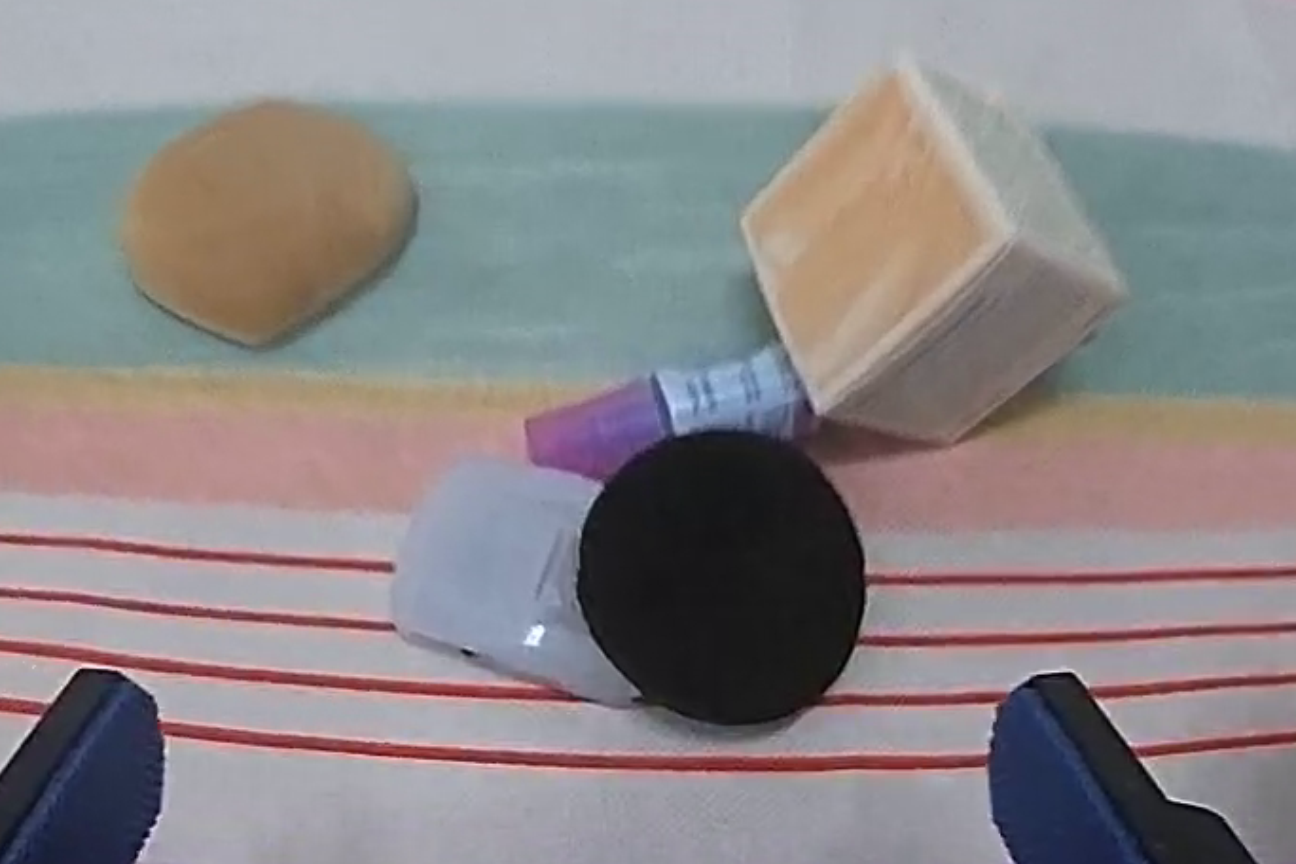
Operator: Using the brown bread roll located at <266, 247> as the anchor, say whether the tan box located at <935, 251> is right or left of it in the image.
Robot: right
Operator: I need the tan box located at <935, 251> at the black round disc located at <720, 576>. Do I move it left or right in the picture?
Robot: left
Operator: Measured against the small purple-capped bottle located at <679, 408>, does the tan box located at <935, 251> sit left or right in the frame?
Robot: right
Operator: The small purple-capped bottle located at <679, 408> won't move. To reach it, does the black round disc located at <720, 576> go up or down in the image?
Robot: up
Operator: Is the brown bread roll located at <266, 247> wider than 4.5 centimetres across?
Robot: yes
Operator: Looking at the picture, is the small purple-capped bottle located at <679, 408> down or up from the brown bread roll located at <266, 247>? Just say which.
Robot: down
